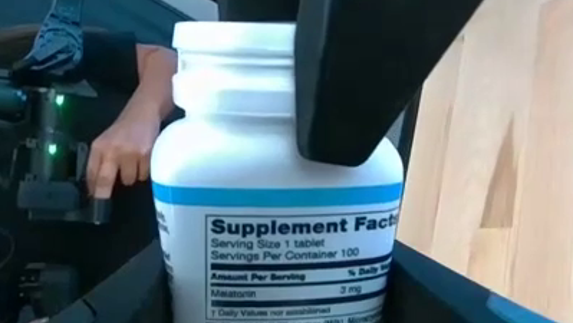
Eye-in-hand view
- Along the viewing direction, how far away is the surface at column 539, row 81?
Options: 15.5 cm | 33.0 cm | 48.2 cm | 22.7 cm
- 48.2 cm
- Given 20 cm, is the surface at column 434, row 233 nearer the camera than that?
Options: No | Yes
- No
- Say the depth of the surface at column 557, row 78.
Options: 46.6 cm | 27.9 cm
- 46.6 cm
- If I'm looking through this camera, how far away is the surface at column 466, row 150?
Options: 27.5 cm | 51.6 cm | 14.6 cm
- 51.6 cm
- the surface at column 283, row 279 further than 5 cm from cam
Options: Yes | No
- Yes
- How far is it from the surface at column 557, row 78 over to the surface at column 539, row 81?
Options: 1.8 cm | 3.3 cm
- 1.8 cm
